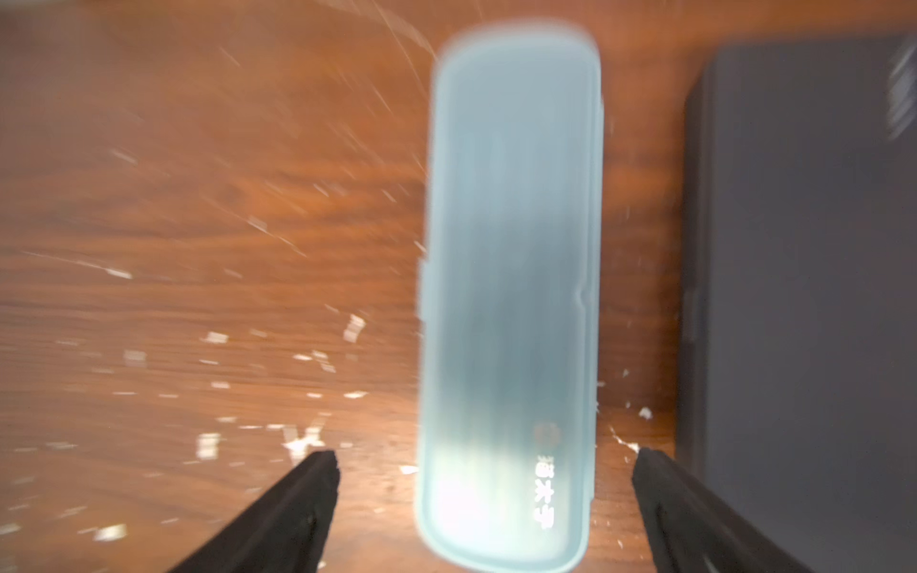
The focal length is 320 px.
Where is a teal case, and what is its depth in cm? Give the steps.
Pixel: (507, 311)
Opposite edges: (419, 293), (597, 298)
Apparent size = √((597 - 419)² + (298 - 293)²) = 178 px
True size ≈ 8.6 cm
Distance = focal length × true size / apparent size = 320 × 8.6 / 178 = 15.5 cm
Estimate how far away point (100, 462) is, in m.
0.20
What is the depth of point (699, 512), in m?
0.07
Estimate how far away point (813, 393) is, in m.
0.12
